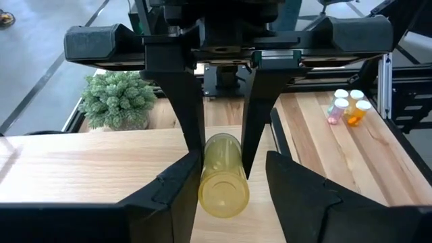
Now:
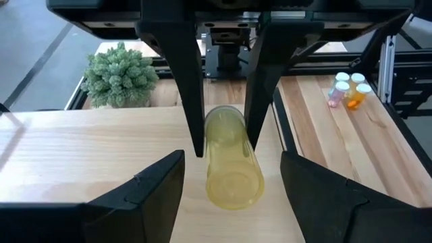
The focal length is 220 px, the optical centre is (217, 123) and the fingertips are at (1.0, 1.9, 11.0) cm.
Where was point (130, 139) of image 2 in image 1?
[128, 163]
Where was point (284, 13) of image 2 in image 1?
[274, 52]
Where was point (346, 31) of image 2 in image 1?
[335, 63]
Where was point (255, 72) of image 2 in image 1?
[248, 105]
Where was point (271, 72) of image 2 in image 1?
[261, 109]
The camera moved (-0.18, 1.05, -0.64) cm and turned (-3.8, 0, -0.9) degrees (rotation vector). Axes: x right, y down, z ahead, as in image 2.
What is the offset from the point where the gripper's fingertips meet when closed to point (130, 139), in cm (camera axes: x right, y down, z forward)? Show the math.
In image 1: (128, 163)
Lens distortion: small
Corrected for the turn = (128, 163) rotated by (3.8, 0, 0.9) degrees = (128, 147)
Disparity in y = 147 − 139 = 8 px, too small to triangulate
Estimated depth ≈ 28.7 cm
Right of the camera = (x − centre x) × depth / focal length = (130 − 217) × 28.7 / 220 = -11.3 cm
Down from the camera = (y − centre y) × depth / focal length = (139 − 123) × 28.7 / 220 = 2.1 cm
From the fingertips = (right, down, depth) − fingertips = (-11.3, 2.1, 28.7) − (1.0, 1.9, 11.0) = (-12.3, 0.2, 17.7) cm
Is that point where the fingertips would close? no
